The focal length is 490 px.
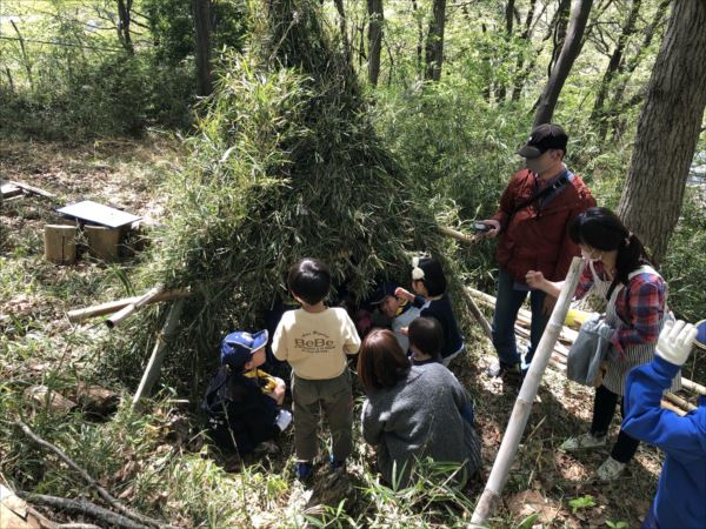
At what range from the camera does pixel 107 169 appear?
331 inches

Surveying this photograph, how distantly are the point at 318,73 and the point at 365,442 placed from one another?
117 inches

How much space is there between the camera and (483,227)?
149 inches

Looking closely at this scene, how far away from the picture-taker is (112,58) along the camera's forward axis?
11.7 m

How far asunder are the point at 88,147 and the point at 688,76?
9.59 m

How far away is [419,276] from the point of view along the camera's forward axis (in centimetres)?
347

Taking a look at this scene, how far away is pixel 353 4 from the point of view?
4.91m

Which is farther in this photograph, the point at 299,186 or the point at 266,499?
the point at 299,186

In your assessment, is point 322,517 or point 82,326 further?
point 82,326

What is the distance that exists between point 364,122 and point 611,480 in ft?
10.6

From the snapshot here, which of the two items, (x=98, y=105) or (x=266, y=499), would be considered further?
(x=98, y=105)

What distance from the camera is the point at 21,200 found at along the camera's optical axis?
6.64m

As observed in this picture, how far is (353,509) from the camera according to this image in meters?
2.89

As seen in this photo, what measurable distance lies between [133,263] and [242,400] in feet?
9.70

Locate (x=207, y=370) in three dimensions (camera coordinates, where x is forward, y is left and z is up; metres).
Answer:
(3.77, 1.12, -0.82)

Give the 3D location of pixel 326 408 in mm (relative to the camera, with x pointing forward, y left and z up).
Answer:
(3158, 172, -935)

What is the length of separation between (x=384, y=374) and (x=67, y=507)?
1.73 metres

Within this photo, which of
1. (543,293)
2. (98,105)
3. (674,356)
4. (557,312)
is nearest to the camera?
(674,356)

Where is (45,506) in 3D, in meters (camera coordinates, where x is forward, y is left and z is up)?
(2.40, 1.52, -1.19)

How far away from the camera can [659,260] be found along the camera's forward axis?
479cm

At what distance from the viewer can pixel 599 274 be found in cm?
303

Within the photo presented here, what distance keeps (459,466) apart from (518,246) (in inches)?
66.0

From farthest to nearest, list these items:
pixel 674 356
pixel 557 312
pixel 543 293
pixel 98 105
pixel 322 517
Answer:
pixel 98 105 > pixel 543 293 > pixel 322 517 > pixel 557 312 > pixel 674 356
